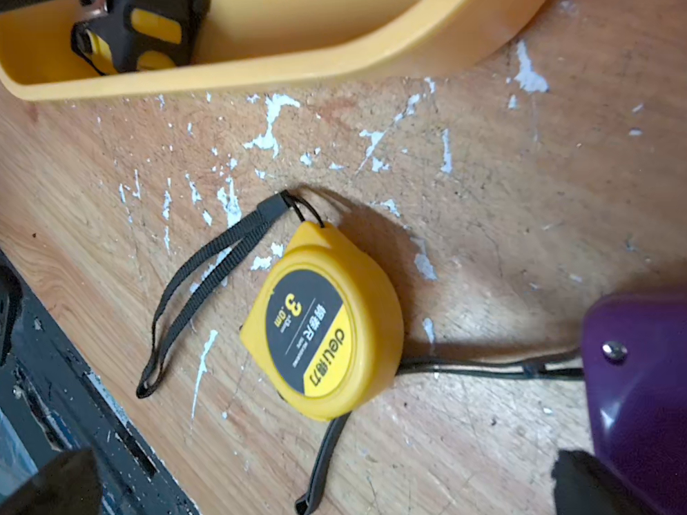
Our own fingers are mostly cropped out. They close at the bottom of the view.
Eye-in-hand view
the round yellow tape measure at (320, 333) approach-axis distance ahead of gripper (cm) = 5.9
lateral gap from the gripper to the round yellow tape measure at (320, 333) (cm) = left: 0.5
